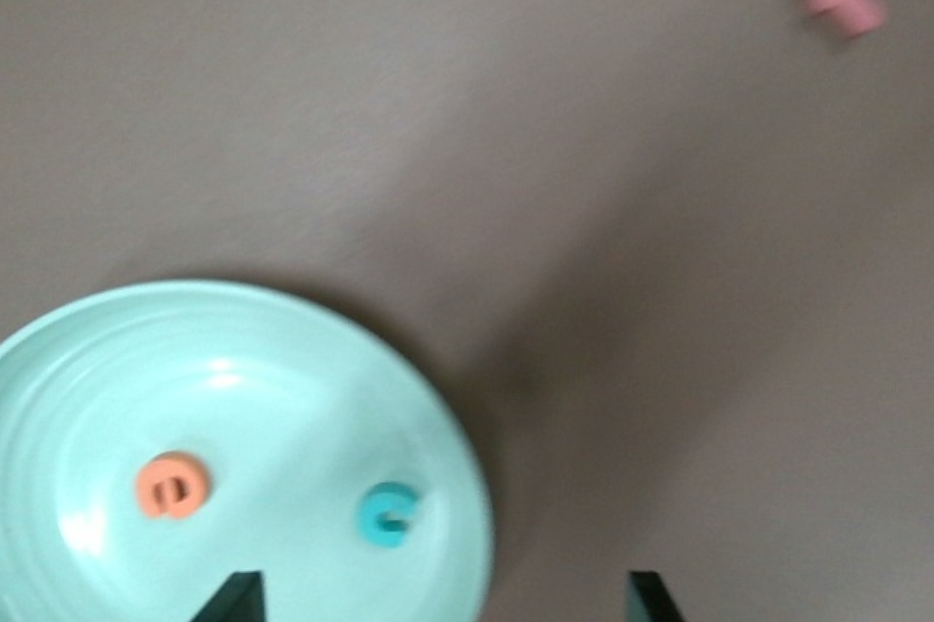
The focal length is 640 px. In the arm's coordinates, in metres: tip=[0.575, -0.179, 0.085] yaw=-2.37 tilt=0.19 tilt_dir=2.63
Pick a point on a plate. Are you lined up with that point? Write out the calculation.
Plate: at (348, 491)
Going straight down, the gripper lands at: (448, 464)
Offset right in the image ≈ -0.039 m
Offset up in the image ≈ -0.018 m
Image right, in the arm's axes = (cos(yaw), sin(yaw)) = (cos(-2.37), sin(-2.37)) = (-0.717, -0.697)
Image up, in the arm's axes = (-sin(yaw), cos(yaw)) = (0.697, -0.717)
Move = offset right × image right + offset up × image up = -0.039 × (-0.717, -0.697) + (-0.018) × (0.697, -0.717) = (0.015, 0.040) m
New position = tip + move = (0.575, -0.179) + (0.015, 0.040) = (0.590, -0.139) m
Length of the move = √(0.015² + 0.040²) = 0.043 m
Lined up (within 0.02 m)? 0.043 ≥ 0.02, so no
